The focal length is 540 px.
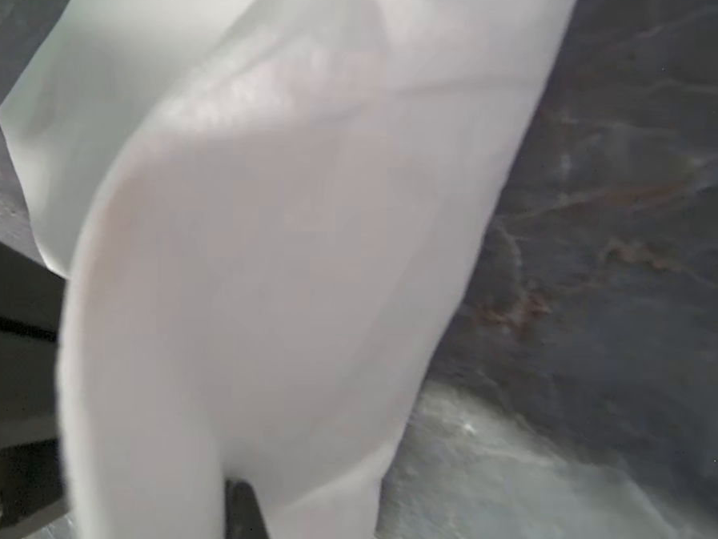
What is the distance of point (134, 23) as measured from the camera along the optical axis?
0.419 ft

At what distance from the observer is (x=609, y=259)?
0.105 metres

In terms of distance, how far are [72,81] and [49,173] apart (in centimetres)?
3.5

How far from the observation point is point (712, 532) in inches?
4.43

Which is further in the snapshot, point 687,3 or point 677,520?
point 677,520

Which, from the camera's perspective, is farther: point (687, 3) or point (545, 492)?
point (545, 492)

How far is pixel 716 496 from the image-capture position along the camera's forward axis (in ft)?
0.362

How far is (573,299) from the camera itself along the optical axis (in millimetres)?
110

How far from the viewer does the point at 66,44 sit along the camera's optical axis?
0.463 feet

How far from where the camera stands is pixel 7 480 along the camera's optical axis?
10.8 centimetres

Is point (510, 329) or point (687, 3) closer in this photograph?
point (687, 3)

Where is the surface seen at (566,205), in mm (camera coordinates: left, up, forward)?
(-34, 11, 105)

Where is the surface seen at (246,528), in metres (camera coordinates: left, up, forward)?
(0.017, -0.036, 0.083)

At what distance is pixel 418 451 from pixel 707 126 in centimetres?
7.9

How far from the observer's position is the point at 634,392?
0.362 feet

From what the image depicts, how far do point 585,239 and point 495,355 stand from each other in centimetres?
2.7

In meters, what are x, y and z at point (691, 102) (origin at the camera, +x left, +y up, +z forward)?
(-0.048, 0.024, 0.094)

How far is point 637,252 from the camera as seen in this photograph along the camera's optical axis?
10.4 cm

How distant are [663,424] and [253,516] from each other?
0.071 metres
